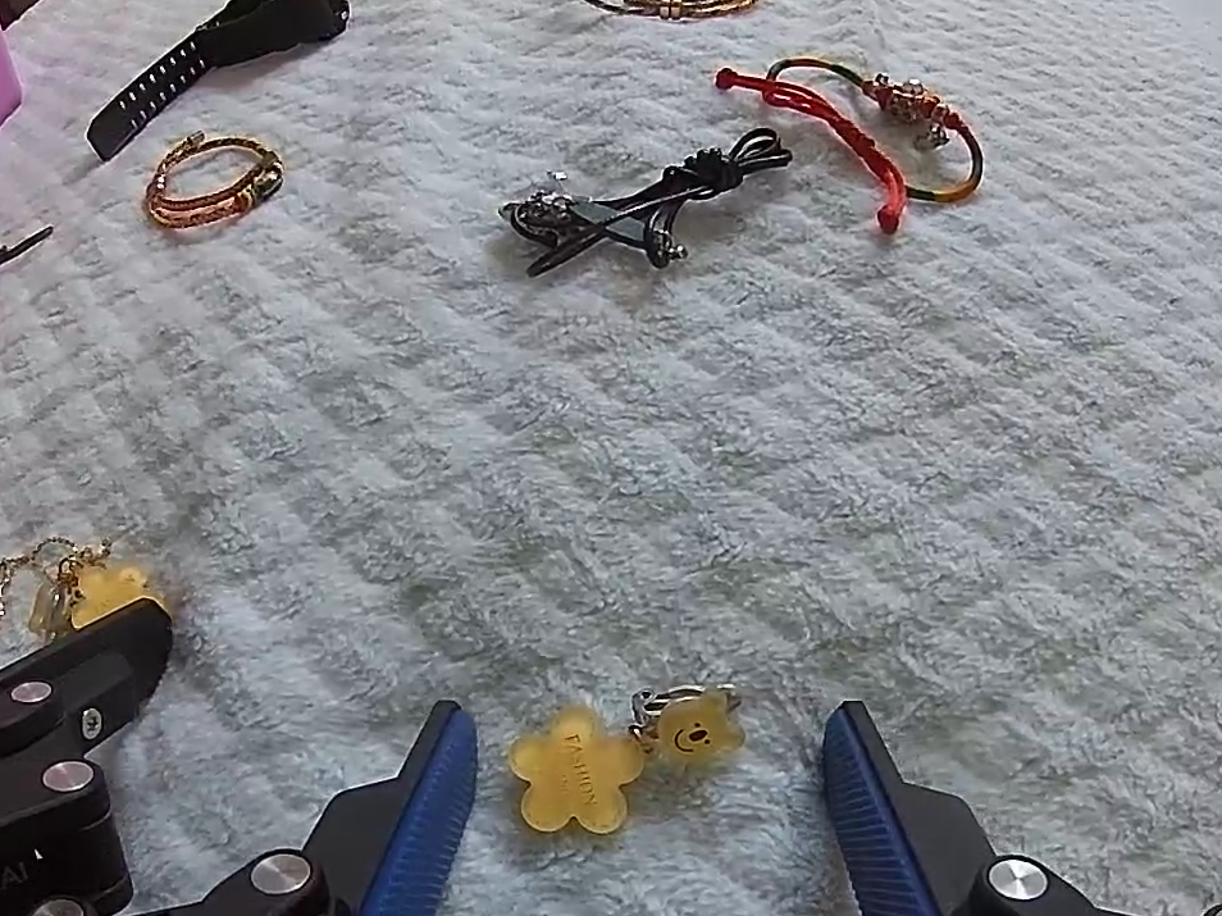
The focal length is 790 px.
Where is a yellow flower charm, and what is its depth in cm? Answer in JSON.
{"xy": [575, 769], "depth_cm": 11.6}
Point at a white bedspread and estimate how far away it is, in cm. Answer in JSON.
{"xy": [1216, 497], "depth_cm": 13.6}
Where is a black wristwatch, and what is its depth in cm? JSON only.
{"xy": [291, 7], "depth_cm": 25.3}
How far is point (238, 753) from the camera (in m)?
0.117
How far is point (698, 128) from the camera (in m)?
0.199
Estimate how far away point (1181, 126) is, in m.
0.224
